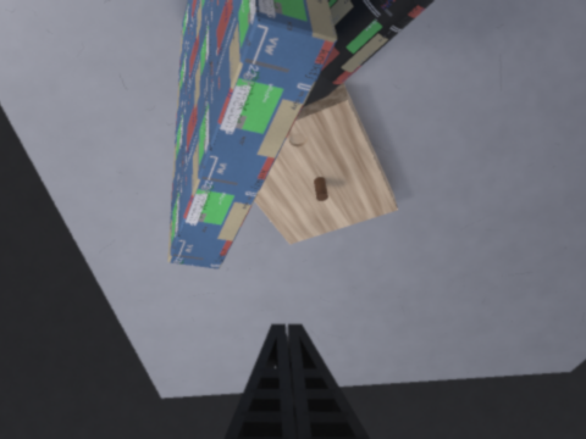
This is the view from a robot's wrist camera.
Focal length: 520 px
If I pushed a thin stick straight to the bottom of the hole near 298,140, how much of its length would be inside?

0.3 centimeters

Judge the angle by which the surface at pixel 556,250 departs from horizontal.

0°

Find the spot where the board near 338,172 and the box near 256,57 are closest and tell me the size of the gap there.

8.0 centimeters

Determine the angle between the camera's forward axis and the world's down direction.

53°

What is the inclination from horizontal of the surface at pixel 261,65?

0°

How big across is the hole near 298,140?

1.4 centimeters

